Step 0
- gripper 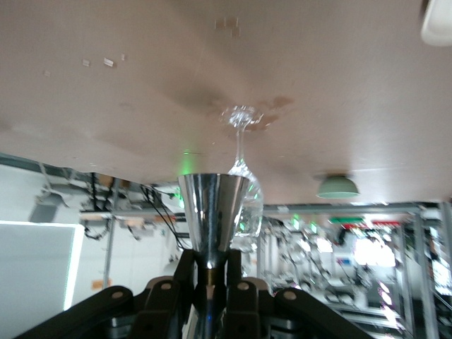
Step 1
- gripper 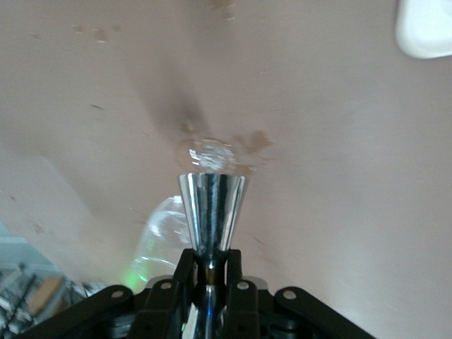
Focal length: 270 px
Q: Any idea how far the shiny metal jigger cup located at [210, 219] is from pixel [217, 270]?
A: 2.8 cm
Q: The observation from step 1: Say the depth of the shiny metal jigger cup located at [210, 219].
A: 15.8 cm
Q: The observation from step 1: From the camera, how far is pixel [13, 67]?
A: 38.4 cm
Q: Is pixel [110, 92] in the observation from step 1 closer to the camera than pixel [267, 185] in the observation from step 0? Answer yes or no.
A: Yes
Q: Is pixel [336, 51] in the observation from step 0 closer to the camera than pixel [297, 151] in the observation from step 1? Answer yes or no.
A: Yes
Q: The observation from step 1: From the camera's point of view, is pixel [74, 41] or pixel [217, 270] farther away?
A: Pixel [74, 41]
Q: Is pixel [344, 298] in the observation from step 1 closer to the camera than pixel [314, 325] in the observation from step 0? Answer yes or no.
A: No
